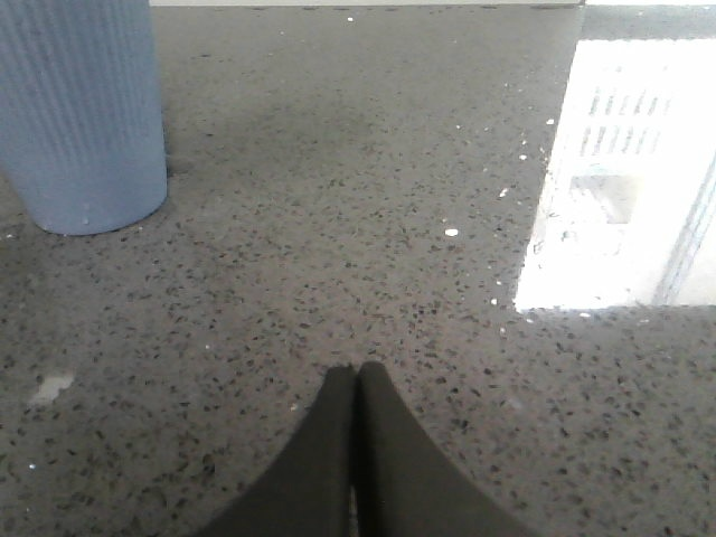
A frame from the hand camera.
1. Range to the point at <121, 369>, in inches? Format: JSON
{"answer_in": 6.9}
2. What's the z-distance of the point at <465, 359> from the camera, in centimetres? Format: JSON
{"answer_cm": 17.9}
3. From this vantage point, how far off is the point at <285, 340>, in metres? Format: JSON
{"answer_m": 0.186}
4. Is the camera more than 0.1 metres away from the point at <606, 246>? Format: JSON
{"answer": true}
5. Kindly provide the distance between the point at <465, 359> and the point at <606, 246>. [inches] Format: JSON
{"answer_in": 3.7}
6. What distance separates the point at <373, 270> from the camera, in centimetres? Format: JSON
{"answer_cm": 21.4}
